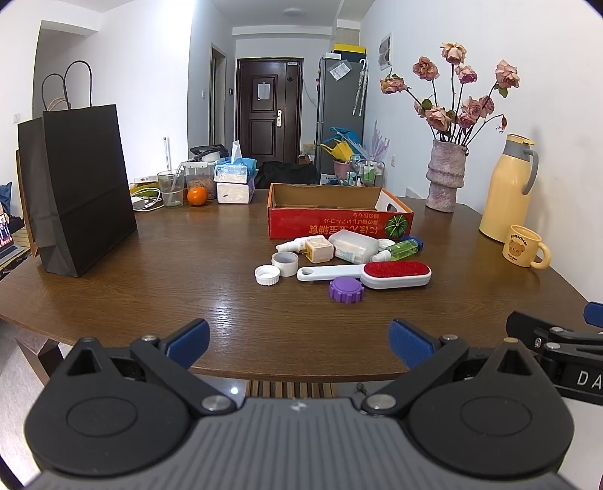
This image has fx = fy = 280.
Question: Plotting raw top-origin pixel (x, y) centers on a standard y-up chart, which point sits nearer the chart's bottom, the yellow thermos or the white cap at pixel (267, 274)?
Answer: the yellow thermos

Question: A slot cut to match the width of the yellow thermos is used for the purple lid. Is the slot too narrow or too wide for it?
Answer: too wide

